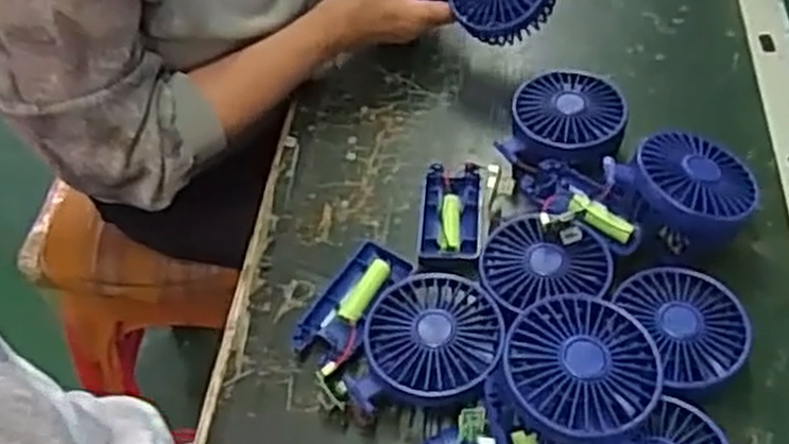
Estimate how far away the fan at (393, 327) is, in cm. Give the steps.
Opposite edges: (294, 330), (503, 330)
Actual size ≈ 13.8 cm
Size in pixels = 503 - 294 = 209 px
Focal length ≈ 850 px
Distance = focal length × actual size / size in pixels = 850 × 13.8 / 209 = 56.1 cm
